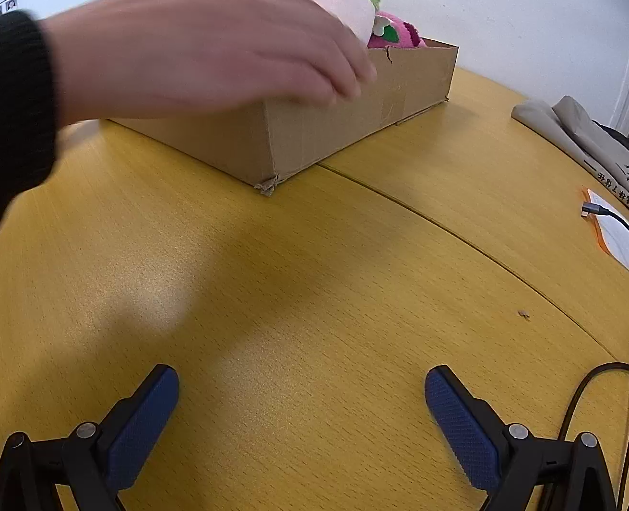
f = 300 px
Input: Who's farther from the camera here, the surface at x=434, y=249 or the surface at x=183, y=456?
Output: the surface at x=434, y=249
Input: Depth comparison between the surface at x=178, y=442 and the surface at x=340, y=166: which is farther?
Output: the surface at x=340, y=166
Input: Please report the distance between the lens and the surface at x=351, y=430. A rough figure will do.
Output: 9 cm
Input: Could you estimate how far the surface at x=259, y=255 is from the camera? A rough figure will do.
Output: 15 cm
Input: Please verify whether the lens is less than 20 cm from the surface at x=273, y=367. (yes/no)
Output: yes
